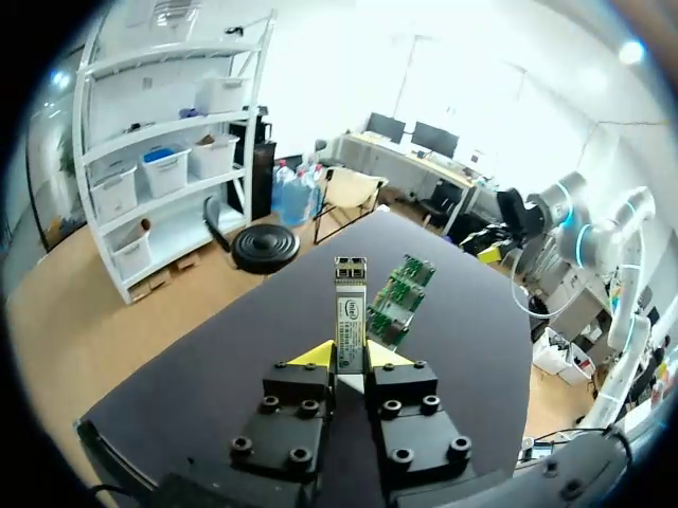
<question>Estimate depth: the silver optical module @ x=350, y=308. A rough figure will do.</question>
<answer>I'd say 11 cm.</answer>
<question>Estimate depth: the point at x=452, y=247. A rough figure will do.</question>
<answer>I'd say 78 cm.</answer>
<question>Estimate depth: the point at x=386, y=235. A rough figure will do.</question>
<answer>I'd say 72 cm.</answer>
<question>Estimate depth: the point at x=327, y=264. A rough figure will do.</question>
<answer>I'd say 55 cm.</answer>
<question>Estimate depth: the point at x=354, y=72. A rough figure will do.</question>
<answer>I'd say 211 cm.</answer>
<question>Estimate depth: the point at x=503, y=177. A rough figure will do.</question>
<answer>I'd say 230 cm.</answer>
